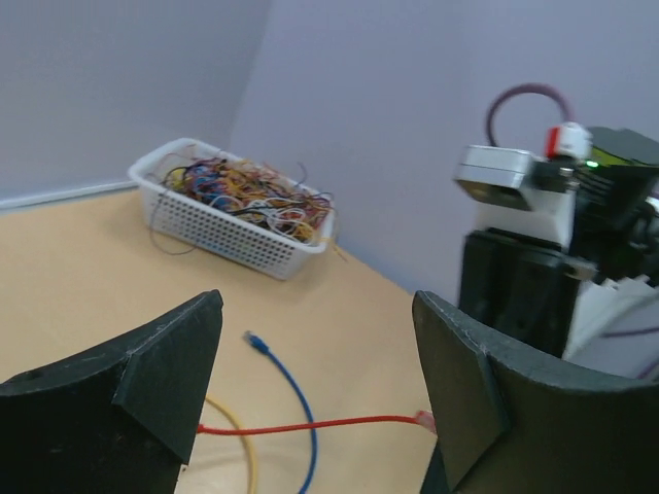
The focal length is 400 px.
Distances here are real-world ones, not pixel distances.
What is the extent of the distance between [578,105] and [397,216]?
38.2 cm

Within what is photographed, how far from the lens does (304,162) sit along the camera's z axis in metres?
0.946

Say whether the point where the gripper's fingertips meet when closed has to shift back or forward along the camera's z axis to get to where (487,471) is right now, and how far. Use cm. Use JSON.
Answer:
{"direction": "back", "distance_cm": 6.8}

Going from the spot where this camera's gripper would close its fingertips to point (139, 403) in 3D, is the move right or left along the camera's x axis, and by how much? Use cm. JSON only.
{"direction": "left", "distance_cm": 3.6}

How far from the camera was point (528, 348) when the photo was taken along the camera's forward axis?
0.297 feet

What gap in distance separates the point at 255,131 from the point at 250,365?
635 mm

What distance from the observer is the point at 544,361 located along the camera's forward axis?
0.266ft

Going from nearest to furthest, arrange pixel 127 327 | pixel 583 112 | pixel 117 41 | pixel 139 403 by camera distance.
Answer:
pixel 139 403 < pixel 127 327 < pixel 117 41 < pixel 583 112

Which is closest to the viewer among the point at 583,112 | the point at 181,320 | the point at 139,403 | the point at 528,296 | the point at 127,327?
the point at 139,403

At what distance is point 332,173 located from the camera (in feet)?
3.025

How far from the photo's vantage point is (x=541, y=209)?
0.773ft

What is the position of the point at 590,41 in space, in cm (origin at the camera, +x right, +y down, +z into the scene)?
(41.8, -34.2, 64.5)

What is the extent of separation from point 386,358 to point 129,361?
2.065 feet

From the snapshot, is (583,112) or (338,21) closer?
(583,112)

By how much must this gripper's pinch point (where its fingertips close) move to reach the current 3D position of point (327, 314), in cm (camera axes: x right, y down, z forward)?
(-0.2, 9.1, 55.7)

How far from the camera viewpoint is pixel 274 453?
0.455 metres

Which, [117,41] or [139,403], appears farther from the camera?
[117,41]

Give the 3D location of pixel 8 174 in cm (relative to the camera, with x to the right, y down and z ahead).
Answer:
(-49.3, -12.0, 60.7)

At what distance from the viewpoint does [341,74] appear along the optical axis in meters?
0.848

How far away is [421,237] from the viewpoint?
87.0 cm

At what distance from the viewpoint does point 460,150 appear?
0.786 m

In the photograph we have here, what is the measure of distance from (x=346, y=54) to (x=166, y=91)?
1.204 feet

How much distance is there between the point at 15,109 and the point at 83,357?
2.152ft

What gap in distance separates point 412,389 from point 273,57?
75.8 cm

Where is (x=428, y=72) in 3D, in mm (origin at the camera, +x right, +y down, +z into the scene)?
(185, -347, 770)

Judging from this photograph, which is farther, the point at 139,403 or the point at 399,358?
the point at 399,358

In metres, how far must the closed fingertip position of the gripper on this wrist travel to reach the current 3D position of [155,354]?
0.066
